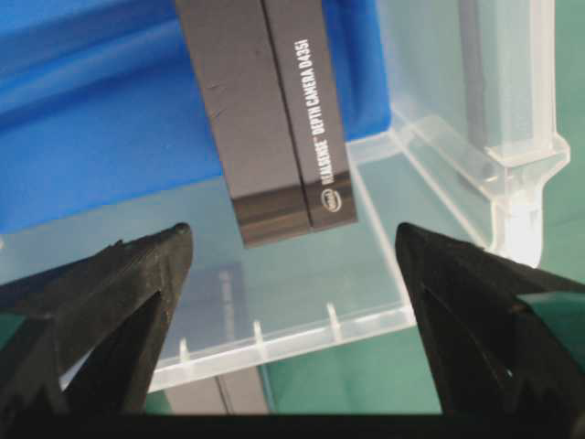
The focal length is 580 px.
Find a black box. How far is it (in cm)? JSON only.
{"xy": [275, 110], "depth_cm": 22.9}
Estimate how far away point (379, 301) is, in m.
0.231
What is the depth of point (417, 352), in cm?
45.9
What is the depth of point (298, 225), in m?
0.255
